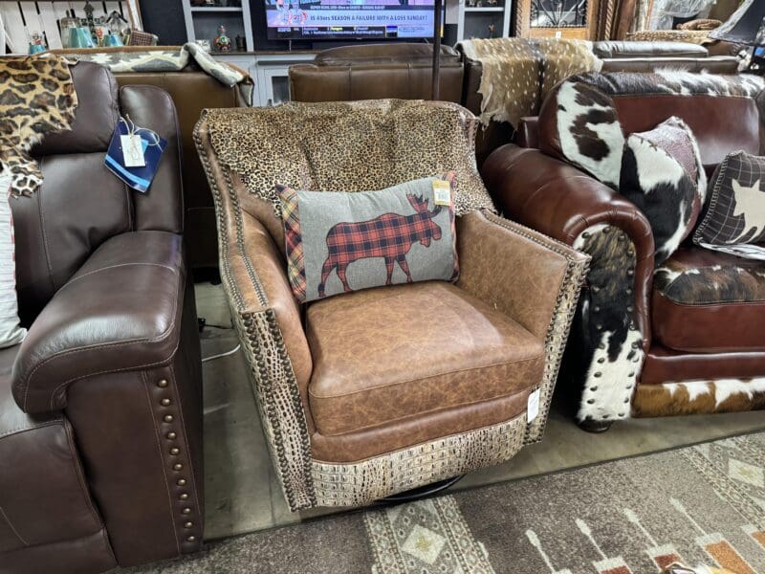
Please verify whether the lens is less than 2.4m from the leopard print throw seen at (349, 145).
Yes
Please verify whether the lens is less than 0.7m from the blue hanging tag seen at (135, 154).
No
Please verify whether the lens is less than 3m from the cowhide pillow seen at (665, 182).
Yes
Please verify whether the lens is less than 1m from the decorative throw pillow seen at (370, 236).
No
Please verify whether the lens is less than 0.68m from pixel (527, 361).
No
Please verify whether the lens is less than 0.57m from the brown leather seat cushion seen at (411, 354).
No
